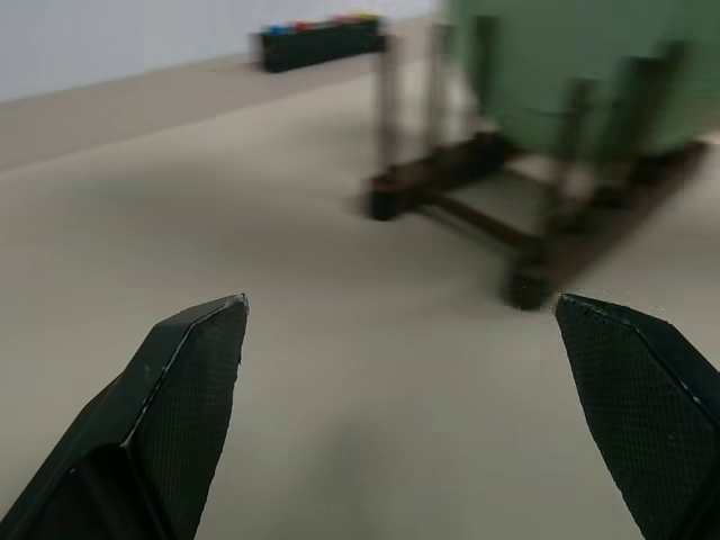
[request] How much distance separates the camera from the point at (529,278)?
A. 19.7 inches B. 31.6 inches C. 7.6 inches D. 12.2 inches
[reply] C. 7.6 inches
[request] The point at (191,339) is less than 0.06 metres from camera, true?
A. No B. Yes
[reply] A. No
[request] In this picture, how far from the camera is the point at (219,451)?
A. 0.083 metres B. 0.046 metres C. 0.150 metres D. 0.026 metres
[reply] A. 0.083 metres
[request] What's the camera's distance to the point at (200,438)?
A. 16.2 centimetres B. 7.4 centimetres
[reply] B. 7.4 centimetres
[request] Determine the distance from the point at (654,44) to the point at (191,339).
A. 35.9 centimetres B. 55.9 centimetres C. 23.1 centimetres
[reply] C. 23.1 centimetres
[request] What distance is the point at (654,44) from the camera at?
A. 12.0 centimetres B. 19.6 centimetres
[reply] B. 19.6 centimetres
